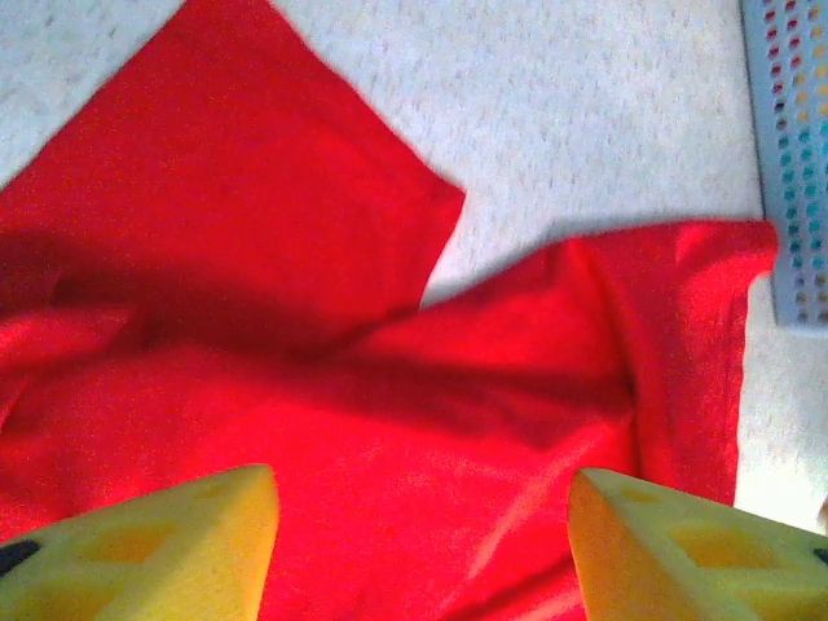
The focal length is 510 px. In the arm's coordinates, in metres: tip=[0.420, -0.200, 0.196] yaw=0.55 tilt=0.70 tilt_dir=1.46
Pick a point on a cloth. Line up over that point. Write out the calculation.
Cloth: at (225, 236)
Spot straight below the gripper: (272, 402)
Offset right in the picture ≈ -0.019 m
Offset up in the picture ≈ 0.078 m
Picture right, in the arm's axes = (cos(yaw), sin(yaw)) = (cos(0.55), sin(0.55)) = (0.853, 0.523)
Picture up, in the arm's axes = (-sin(yaw), cos(yaw)) = (-0.523, 0.853)
Move = offset right × picture right + offset up × picture up = -0.019 × (0.853, 0.523) + 0.078 × (-0.523, 0.853) = (-0.057, 0.057) m
Target = tip + move = (0.420, -0.200) + (-0.057, 0.057) = (0.363, -0.143) m
Distance to move = √((-0.057)² + 0.057²) = 0.081 m
Lined up to begin with (within 0.02 m)? 0.081 ≥ 0.02, so no
